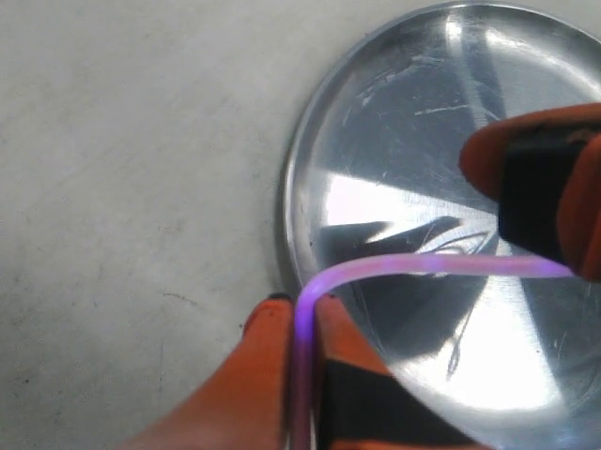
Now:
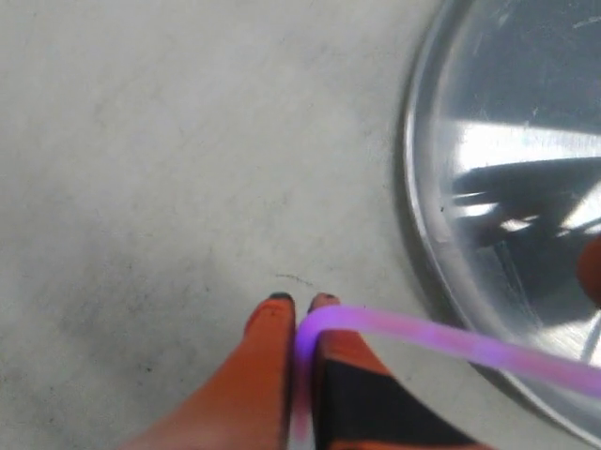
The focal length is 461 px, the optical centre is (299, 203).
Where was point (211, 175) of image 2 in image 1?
[110, 199]
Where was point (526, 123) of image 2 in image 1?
[377, 182]
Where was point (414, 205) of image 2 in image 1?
[289, 239]
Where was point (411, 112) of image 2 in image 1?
[292, 163]
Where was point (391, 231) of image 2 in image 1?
[268, 259]
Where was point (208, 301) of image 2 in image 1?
[94, 315]
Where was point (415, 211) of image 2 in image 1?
[289, 243]
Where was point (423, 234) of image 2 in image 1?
[295, 264]
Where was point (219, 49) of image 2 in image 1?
[129, 87]
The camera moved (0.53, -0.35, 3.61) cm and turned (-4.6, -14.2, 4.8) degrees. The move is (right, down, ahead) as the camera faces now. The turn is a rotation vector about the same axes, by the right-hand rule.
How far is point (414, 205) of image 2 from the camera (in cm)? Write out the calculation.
Same point in image 1: (289, 239)
Lens distortion: small
With the camera's turn undone = (289, 239) rotated by (4.6, 14.2, -4.8) degrees = (406, 198)
Disparity in x = 406 - 414 = -8 px, too small to triangulate
Depth ≈ 19.6 cm
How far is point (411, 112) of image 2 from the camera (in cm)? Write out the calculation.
Same point in image 1: (292, 163)
Lens distortion: small
With the camera's turn undone = (292, 163) rotated by (4.6, 14.2, -4.8) degrees = (404, 119)
Disparity in x = 404 - 411 = -7 px, too small to triangulate
Depth ≈ 20.1 cm
